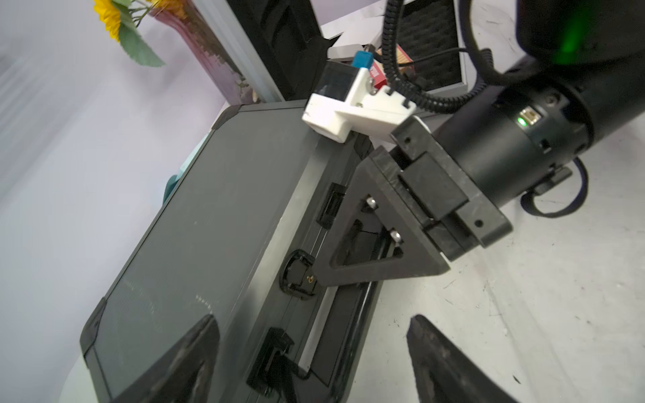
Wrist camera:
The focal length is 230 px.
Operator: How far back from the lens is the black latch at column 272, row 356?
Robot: 17.6 cm.
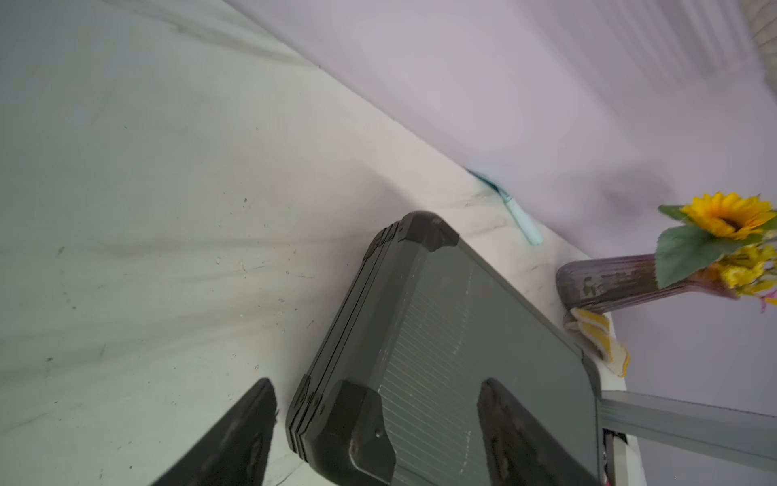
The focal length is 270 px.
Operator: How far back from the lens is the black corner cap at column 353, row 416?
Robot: 17.2 cm.
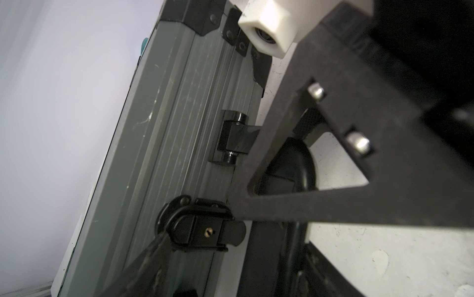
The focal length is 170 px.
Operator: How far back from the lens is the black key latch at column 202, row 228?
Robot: 10.6 cm.
